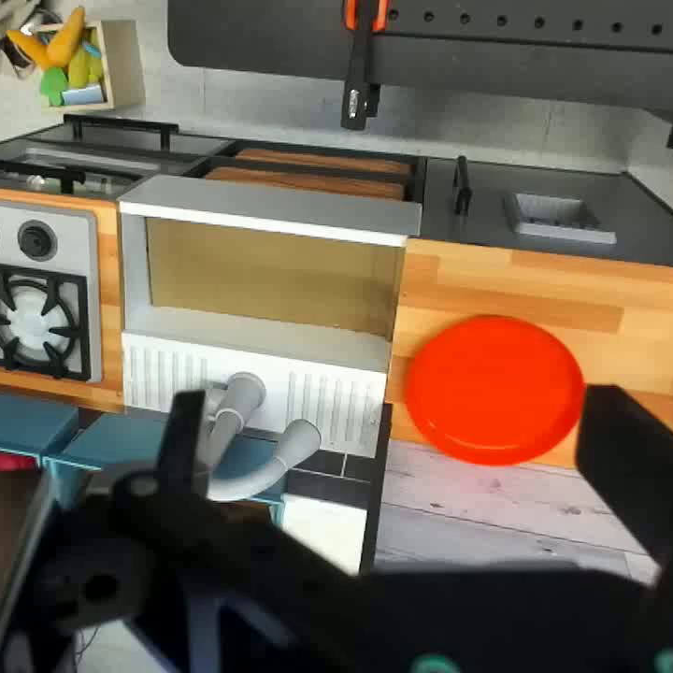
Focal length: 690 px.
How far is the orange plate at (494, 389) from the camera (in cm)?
79.9
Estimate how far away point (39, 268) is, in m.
0.857
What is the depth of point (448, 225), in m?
0.812
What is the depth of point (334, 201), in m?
0.899
